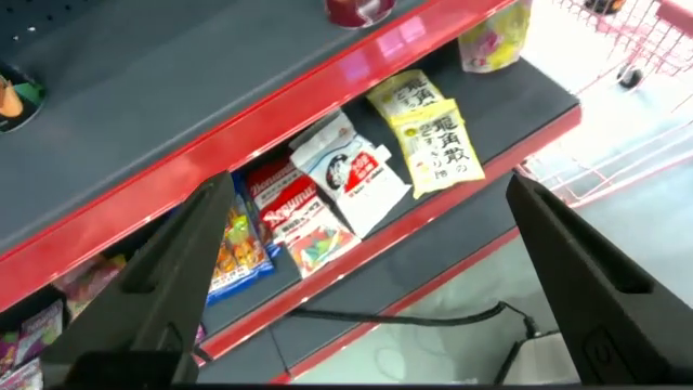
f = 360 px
Q1. What is the distance between the camera and the spot at pixel (x=513, y=252)? In inches, please. Roughly is fine. Write numbers in words.
A1. forty-three inches

Q2. Say which is nearer to the lens: the spot at pixel (x=271, y=26) or the spot at pixel (x=512, y=356).
A2. the spot at pixel (x=271, y=26)

Q3. Farther one, the spot at pixel (x=640, y=152) or the spot at pixel (x=475, y=113)?
A3. the spot at pixel (x=640, y=152)

Q4. Depth reading at the spot at pixel (x=446, y=223)? In inches, please. Roughly is fine. Write numbers in words.
A4. forty-two inches

Q5. Camera-to-spot at pixel (x=641, y=210) range? In inches, please. Roughly is fine. Write numbers in words.
A5. forty-two inches

Q6. How far from the spot at pixel (x=513, y=252) is the spot at pixel (x=446, y=223)? In inches, please. Roughly is fine. Write numbers in words.
A6. nine inches

Q7. Quick check: how far is the spot at pixel (x=641, y=210) from the spot at pixel (x=512, y=356)? In inches, please. Roughly is fine. Write numbers in words.
A7. twenty-four inches

